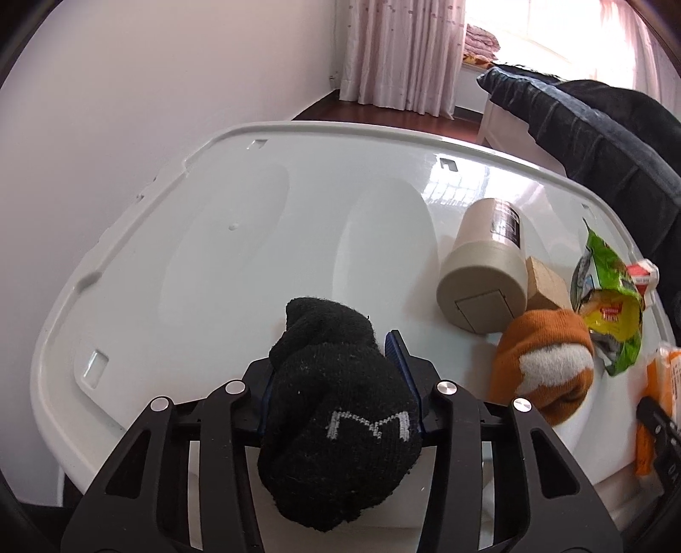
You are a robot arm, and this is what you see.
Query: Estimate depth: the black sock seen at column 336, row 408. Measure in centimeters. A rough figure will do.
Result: That's 6cm.
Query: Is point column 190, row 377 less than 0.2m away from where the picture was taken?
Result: yes
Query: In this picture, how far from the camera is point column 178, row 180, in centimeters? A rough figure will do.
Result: Looks like 23cm.
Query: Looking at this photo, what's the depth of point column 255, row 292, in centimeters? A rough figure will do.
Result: 15cm from the camera.
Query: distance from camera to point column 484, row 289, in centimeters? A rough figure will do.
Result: Estimated at 11cm.
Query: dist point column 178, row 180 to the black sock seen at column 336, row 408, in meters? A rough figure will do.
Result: It comes to 0.28m.
